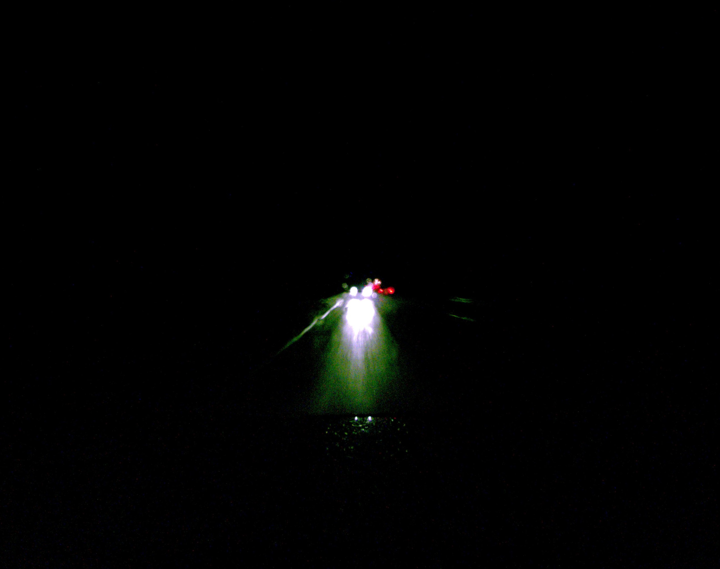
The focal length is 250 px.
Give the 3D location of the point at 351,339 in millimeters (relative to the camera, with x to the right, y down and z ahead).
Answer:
(-303, 1618, 7813)

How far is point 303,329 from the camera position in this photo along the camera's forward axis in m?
8.84

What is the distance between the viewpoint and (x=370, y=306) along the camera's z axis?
19.3 m

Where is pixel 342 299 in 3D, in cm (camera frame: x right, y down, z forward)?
(-191, 126, 2586)

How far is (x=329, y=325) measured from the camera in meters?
10.4

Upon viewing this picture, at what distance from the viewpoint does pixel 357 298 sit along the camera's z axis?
1230 inches

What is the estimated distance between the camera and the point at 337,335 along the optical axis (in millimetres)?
8444

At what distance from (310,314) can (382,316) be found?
357cm

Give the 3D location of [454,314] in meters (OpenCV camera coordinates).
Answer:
(5.07, 1.51, 13.83)

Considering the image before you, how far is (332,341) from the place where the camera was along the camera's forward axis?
7.61 meters

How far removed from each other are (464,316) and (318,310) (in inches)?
319

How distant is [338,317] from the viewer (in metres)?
13.2

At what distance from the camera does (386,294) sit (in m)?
34.7

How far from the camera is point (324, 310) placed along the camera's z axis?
1479cm
